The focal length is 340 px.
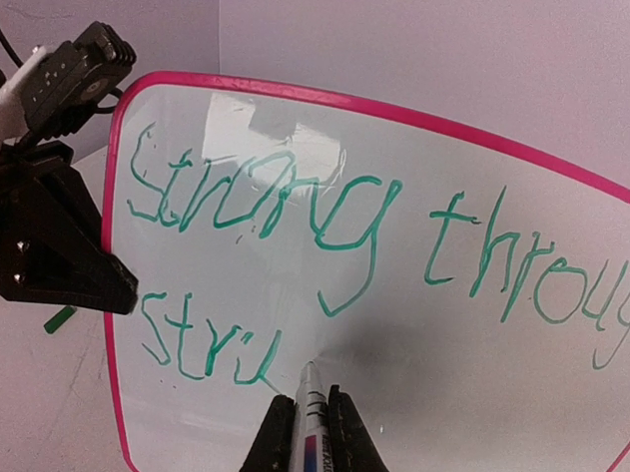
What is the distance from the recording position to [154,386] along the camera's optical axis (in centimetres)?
16.8

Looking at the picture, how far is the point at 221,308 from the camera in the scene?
0.150 m

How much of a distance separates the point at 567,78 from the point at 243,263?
0.461m

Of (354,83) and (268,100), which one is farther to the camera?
(354,83)

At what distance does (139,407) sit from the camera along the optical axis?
6.88 inches

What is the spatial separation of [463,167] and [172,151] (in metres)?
0.120

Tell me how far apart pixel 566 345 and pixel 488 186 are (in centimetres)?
9.1

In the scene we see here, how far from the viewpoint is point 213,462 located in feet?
0.579

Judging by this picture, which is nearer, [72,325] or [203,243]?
[203,243]

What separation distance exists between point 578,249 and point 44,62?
0.245m

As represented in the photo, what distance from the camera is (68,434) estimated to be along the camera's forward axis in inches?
8.80

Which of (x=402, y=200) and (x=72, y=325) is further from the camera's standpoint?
(x=72, y=325)

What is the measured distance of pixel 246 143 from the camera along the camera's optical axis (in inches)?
5.20

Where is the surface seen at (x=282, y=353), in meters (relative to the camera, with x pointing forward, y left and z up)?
(0.151, 0.015, -0.054)

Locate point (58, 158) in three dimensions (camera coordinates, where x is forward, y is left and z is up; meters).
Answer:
(0.165, 0.155, 0.047)

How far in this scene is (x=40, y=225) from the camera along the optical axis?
0.404ft

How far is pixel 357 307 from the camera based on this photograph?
14.1 centimetres

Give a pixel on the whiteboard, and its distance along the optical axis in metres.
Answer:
(476, 374), 0.140 metres
